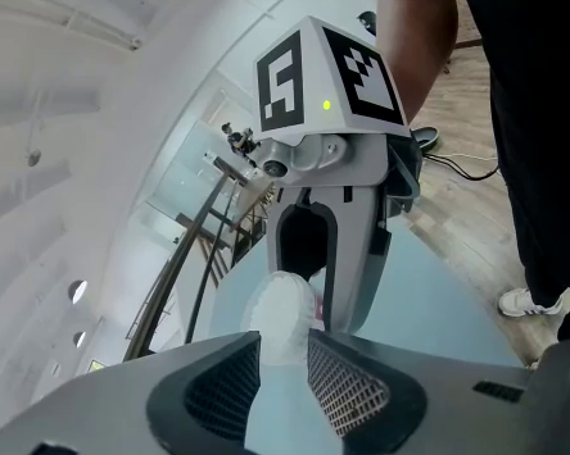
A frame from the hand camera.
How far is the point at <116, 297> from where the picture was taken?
431.9 cm
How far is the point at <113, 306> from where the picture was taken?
446.0 cm
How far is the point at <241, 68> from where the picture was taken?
261.5 cm
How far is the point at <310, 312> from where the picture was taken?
12.0 cm
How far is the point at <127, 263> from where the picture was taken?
391.9 cm
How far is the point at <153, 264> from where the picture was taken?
408.9 cm
